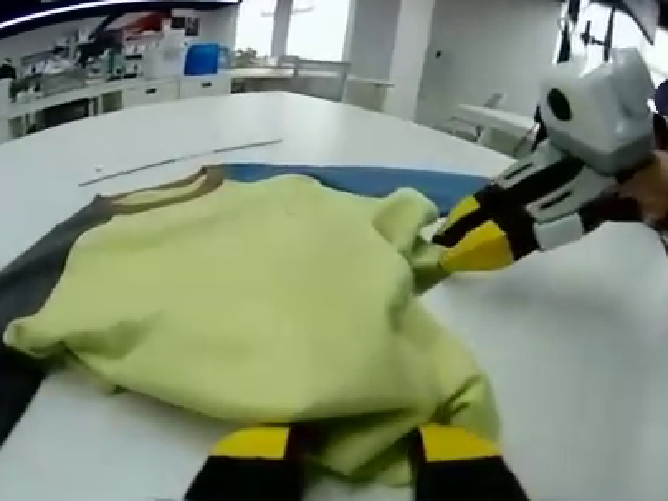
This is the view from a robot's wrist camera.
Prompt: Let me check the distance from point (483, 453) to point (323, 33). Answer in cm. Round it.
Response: 629 cm

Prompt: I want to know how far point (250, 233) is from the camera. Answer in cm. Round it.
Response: Depth: 23 cm.

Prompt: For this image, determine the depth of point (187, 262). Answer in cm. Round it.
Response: Maybe 20 cm.

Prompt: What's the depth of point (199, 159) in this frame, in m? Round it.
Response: I'd estimate 0.40 m.

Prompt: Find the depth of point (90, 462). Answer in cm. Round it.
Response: It's 9 cm away.

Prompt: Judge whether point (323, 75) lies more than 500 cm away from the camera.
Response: No.

